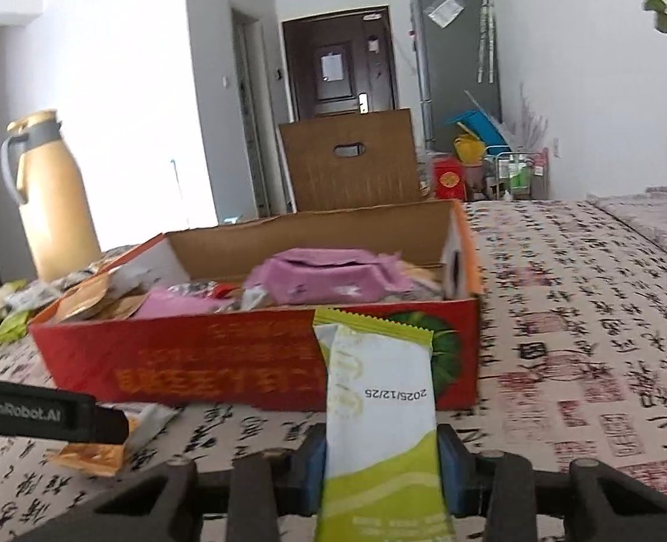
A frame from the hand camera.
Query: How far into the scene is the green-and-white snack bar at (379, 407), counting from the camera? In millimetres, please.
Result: 124 millimetres
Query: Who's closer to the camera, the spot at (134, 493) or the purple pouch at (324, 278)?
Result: The spot at (134, 493)
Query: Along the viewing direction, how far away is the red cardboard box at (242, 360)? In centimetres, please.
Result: 23.6 centimetres
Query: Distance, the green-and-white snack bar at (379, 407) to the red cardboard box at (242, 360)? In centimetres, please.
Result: 12.9 centimetres
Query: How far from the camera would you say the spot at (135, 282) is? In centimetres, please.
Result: 33.0 centimetres
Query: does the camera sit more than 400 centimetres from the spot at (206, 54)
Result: No
